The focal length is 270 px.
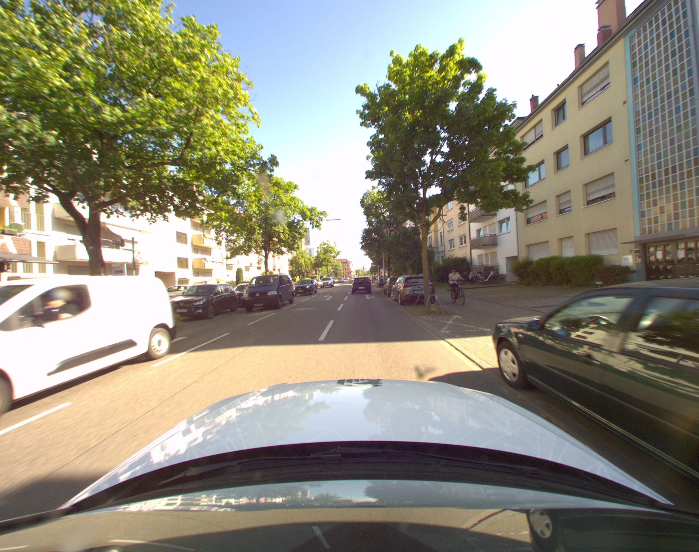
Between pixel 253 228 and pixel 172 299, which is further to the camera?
pixel 253 228

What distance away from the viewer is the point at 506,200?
929cm

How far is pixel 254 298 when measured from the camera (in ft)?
47.3

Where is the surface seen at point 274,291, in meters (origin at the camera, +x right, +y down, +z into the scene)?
(-4.07, 0.86, 14.94)

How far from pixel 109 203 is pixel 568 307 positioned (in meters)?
12.1

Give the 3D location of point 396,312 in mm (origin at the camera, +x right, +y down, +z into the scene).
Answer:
(1954, 1497, 11394)

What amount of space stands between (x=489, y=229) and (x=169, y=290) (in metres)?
27.6

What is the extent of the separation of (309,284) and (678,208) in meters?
23.5

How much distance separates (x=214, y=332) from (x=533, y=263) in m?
20.4

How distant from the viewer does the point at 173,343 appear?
626cm

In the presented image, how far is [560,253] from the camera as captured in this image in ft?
56.3

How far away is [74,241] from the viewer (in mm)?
19181

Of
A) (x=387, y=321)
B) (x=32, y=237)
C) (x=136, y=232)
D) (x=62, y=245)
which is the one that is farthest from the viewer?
(x=136, y=232)

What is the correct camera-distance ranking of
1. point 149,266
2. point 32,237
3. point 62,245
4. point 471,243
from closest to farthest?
point 32,237 < point 62,245 < point 149,266 < point 471,243

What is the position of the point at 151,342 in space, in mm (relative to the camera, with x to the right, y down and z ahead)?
(-4041, 1346, 5662)

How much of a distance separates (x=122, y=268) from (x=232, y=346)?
2271cm

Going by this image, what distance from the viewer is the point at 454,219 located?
118 ft

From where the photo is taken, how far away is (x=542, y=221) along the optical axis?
18620 millimetres

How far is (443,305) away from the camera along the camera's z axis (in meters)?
12.4

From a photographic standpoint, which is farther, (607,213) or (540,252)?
(540,252)

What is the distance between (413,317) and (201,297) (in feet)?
31.5

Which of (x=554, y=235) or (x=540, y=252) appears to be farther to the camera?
(x=540, y=252)

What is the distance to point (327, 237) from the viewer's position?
2751 inches
